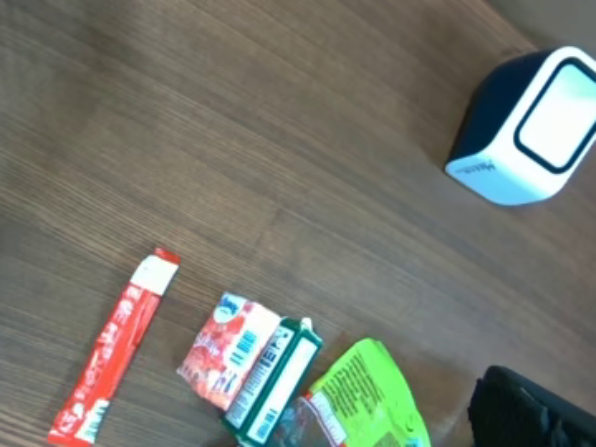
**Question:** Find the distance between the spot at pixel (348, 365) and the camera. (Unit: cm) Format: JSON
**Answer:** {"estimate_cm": 46}

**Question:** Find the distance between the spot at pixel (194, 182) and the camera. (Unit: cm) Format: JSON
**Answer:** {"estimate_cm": 40}

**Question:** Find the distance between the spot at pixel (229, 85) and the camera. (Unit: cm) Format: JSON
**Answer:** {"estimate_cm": 42}

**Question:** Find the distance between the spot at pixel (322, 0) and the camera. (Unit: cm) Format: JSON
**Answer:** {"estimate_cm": 46}

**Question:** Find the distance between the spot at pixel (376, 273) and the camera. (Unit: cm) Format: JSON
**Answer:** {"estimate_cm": 49}

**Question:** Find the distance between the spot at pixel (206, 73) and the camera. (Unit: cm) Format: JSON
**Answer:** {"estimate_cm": 41}

